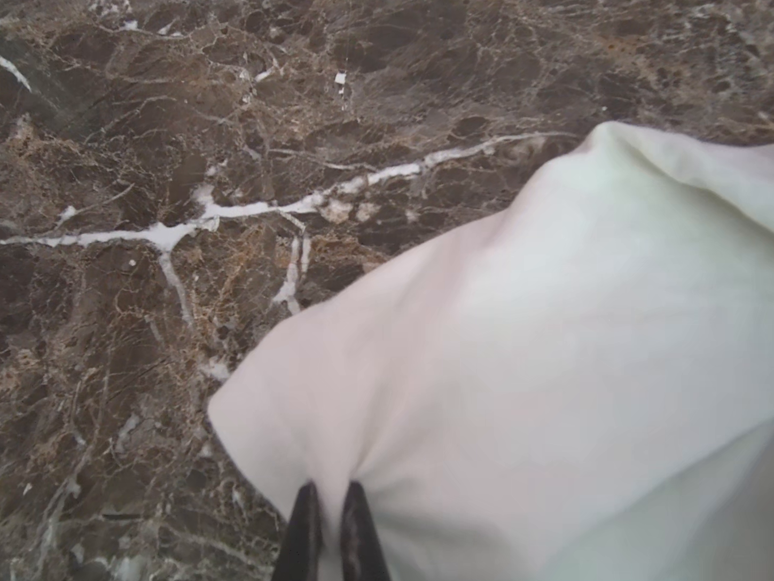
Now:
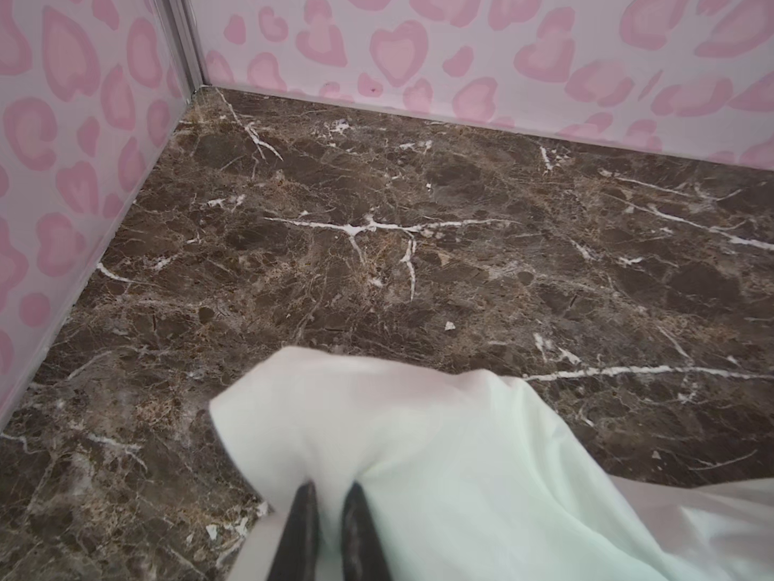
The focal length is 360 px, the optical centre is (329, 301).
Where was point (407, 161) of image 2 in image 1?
[291, 24]
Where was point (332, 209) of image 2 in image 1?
[126, 190]
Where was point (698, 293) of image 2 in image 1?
out of view
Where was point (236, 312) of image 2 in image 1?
out of view
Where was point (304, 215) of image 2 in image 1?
[68, 218]
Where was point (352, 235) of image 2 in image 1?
[166, 252]
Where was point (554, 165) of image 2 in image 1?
out of view
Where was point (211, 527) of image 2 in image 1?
out of view
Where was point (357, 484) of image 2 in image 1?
on the gripper
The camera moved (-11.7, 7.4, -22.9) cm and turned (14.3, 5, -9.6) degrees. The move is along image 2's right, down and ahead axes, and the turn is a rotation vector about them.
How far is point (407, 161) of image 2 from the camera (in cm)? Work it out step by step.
Match in image 1: (291, 24)
Lens distortion: small, but non-square pixels can throw off triangulation
Depth by eye ≈ 45.1 cm
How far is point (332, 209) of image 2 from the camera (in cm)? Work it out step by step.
Match in image 1: (126, 190)
Lens distortion: small
Corrected for the turn = (126, 190) rotated by (-14.3, -5, 9.6) degrees = (110, 245)
Disparity in x = 110 − 332 = -222 px
Pixels from centre = 110 − 329 = -219 px
Depth = (focal length × move right − pixels from centre × move ahead) ÷ disparity = (360 × (-11.7) − (-219) × (-22.9)) ÷ (-222) = (-4212 − 5015.1) ÷ (-222) = -9227.1 ÷ (-222) = 41.6 cm
